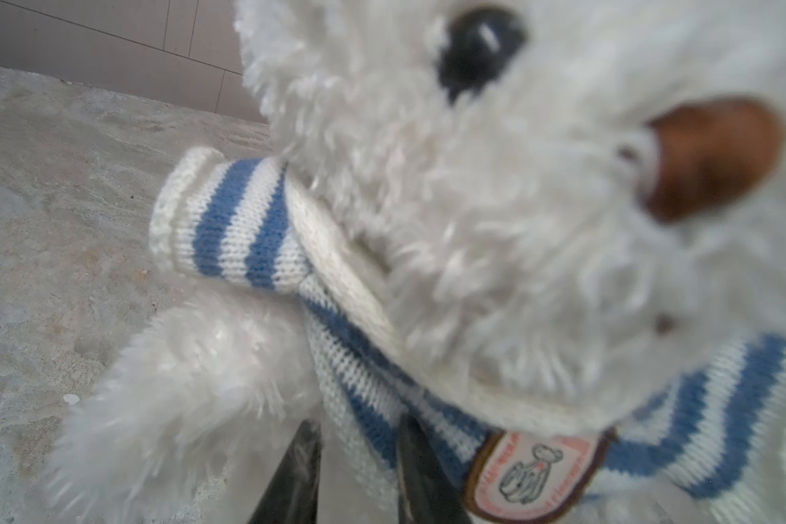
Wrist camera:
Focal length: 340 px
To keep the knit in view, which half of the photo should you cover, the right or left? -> left
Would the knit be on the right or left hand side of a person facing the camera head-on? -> left
